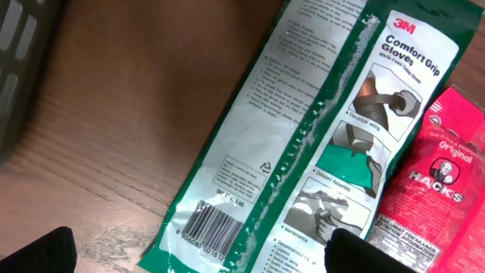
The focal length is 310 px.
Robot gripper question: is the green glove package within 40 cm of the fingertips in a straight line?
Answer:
Yep.
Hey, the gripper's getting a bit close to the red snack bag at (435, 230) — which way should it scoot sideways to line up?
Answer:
Right.
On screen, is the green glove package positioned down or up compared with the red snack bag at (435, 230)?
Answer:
Up.
